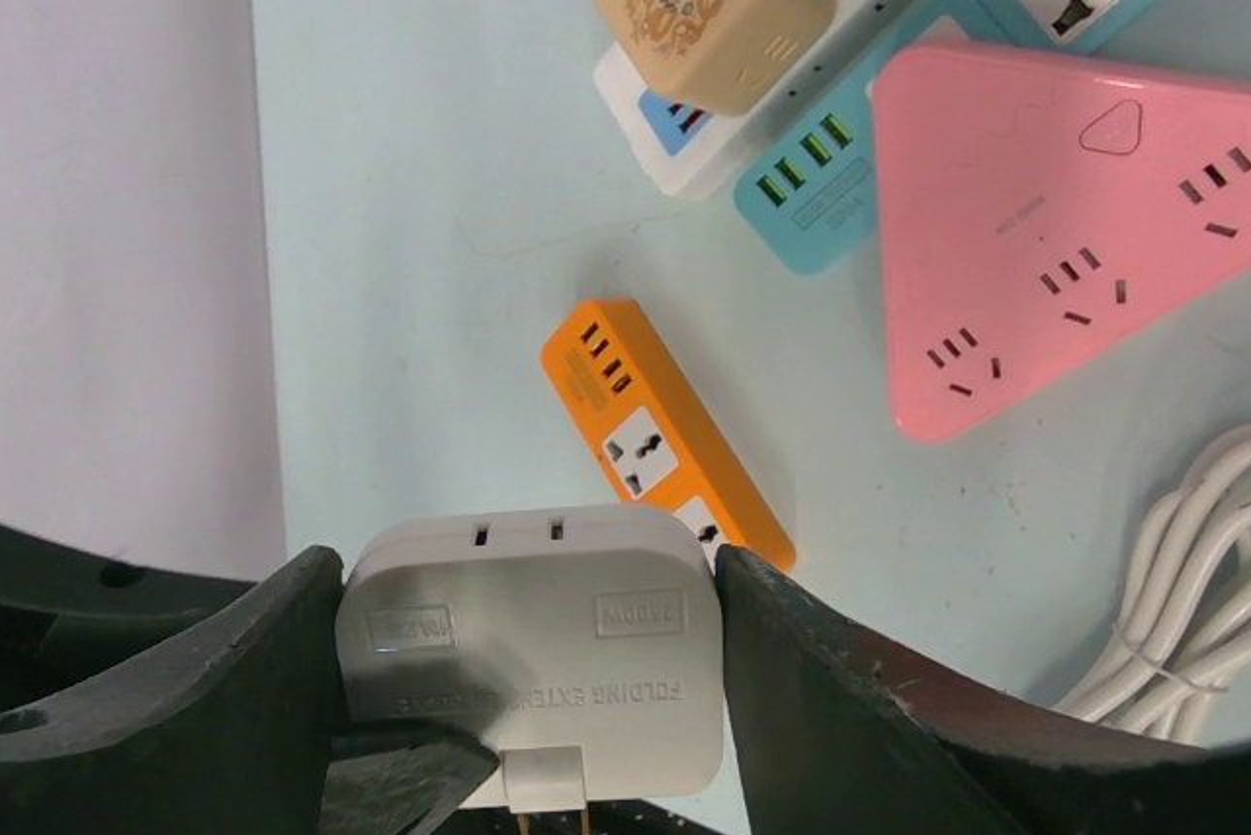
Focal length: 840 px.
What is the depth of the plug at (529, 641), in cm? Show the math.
True size ≈ 5.3 cm
Endpoints: (519, 514), (543, 810)
Apparent size = √((543 - 519)² + (810 - 514)²) = 297 px
Depth = focal length · true size / apparent size = 840 · 5.3 / 297 = 15.0 cm
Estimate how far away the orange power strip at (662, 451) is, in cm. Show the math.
True size ≈ 5.6 cm
Endpoints: (612, 484), (710, 420)
Apparent size = √((710 - 612)² + (484 - 420)²) = 117 px
Depth = focal length · true size / apparent size = 840 · 5.6 / 117 = 40.2 cm
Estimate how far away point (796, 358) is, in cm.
37.1
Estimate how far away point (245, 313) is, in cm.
74.5
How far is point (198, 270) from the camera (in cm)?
71.1
